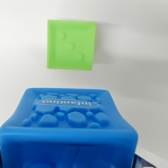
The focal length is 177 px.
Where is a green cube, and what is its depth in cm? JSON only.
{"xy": [71, 45], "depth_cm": 20.3}
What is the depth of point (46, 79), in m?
0.264
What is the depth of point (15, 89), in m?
0.269
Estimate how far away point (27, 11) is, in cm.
23.8
